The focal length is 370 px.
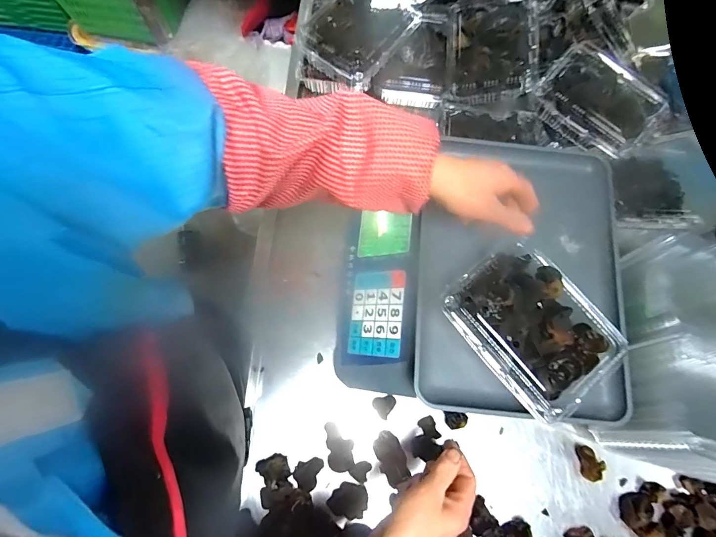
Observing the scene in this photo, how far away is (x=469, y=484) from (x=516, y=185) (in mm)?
315

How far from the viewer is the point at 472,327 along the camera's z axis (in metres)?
0.397

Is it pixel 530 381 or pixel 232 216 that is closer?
pixel 530 381

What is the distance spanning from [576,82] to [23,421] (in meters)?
0.673

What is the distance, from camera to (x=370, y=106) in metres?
0.310

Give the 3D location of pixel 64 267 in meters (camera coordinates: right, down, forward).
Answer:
(-0.152, -0.001, 0.190)

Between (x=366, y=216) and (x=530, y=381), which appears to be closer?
(x=530, y=381)

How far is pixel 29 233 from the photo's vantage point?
175 mm

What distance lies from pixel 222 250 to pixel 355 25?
3.211 feet

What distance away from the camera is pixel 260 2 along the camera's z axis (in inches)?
41.84

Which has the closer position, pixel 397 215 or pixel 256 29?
pixel 397 215

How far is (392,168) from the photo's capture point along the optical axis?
0.309 metres

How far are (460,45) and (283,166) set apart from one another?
0.440m

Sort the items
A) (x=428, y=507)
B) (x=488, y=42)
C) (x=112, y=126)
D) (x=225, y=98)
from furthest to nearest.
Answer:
(x=488, y=42) → (x=428, y=507) → (x=225, y=98) → (x=112, y=126)

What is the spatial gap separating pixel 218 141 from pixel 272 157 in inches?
1.89

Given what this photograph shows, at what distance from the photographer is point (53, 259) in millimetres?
185

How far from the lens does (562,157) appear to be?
0.473 metres

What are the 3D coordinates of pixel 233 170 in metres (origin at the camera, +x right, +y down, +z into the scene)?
(-0.100, -0.079, 0.293)

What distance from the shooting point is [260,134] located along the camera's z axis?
29.6 centimetres

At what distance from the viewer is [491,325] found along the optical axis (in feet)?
1.299

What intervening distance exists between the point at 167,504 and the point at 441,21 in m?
0.743

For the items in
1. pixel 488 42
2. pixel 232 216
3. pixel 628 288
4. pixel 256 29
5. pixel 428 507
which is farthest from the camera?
pixel 232 216

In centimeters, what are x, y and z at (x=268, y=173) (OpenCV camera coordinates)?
(-7.4, -7.9, 30.5)
